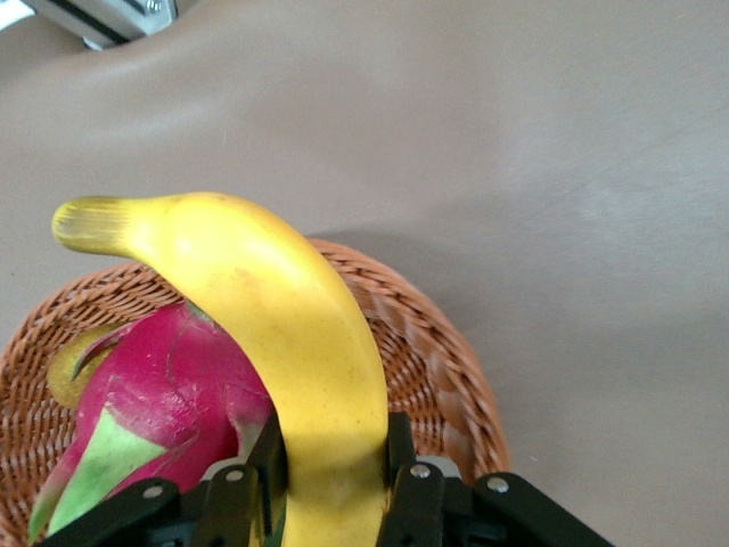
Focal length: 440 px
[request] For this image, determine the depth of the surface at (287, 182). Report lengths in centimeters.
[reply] roughly 31.8 centimeters
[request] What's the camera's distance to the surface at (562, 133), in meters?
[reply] roughly 0.271 meters
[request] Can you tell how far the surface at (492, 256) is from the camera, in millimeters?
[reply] roughly 283 millimeters
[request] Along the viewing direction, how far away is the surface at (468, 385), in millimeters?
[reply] roughly 224 millimeters
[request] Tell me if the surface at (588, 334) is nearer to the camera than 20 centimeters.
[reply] no
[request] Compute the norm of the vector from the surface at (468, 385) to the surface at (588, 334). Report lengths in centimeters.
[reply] roughly 9.7 centimeters
